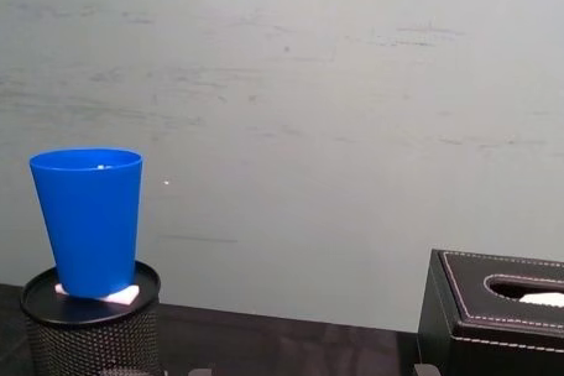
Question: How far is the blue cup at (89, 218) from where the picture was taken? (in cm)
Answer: Looks like 26.7 cm.

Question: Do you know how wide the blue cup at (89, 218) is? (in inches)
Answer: I'd put it at 2.0 in.

